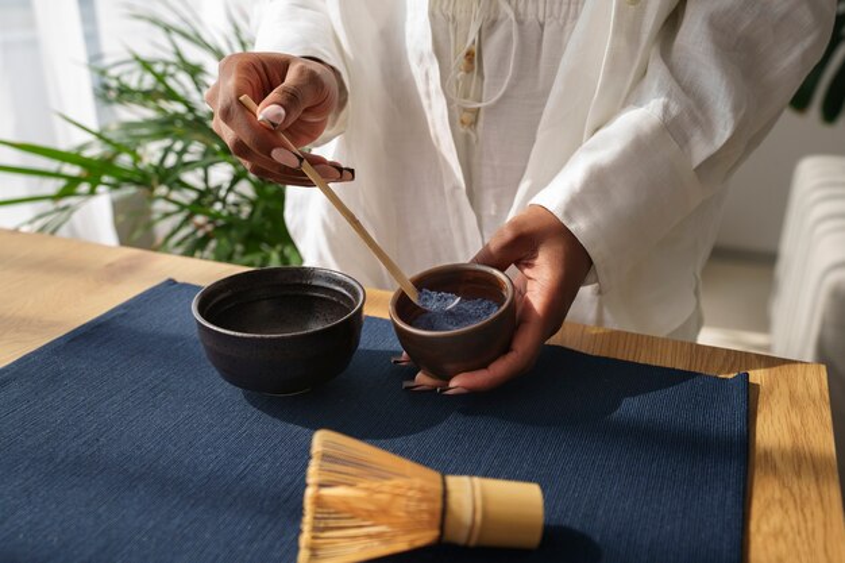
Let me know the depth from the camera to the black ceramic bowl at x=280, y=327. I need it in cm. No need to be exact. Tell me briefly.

The black ceramic bowl at x=280, y=327 sits 80cm from the camera.

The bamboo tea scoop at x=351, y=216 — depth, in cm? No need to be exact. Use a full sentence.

Relative to the camera, the bamboo tea scoop at x=351, y=216 sits at a depth of 79cm.

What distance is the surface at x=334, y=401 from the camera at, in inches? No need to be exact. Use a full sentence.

In this image, the depth of the surface at x=334, y=401 is roughly 30in.

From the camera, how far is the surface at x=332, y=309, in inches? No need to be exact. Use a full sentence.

From where the picture was taken, the surface at x=332, y=309 is about 32in away.

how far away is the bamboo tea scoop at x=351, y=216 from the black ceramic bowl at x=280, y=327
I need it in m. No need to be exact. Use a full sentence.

The distance from the black ceramic bowl at x=280, y=327 to the bamboo tea scoop at x=351, y=216 is 0.09m.

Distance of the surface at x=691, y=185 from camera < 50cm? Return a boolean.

false

